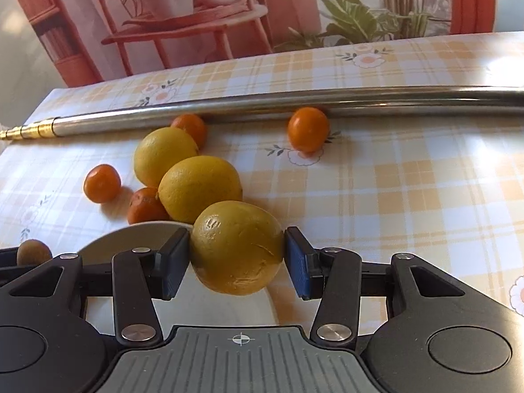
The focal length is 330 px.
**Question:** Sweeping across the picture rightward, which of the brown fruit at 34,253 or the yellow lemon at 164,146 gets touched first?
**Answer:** the brown fruit

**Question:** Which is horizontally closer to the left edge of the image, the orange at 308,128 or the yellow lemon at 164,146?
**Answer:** the yellow lemon

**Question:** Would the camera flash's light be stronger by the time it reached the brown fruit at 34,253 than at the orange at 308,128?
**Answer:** yes

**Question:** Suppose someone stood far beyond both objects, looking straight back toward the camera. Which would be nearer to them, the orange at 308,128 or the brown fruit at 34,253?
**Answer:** the orange

